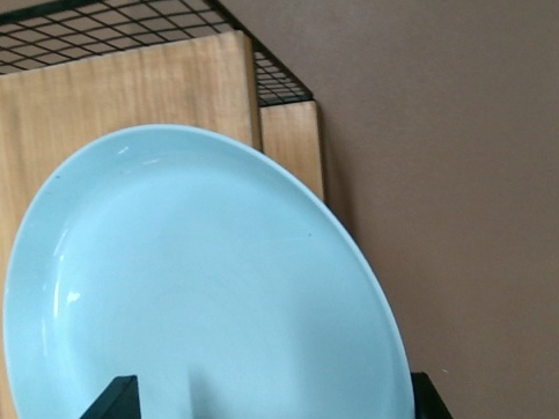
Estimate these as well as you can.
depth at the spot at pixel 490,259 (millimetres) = 311
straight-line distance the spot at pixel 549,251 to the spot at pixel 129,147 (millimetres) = 283
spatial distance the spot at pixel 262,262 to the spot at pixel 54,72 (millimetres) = 144
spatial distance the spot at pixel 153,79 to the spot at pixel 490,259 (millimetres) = 251
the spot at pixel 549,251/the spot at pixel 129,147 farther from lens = spot at pixel 549,251
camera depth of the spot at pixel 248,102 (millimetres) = 187
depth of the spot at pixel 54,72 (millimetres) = 212
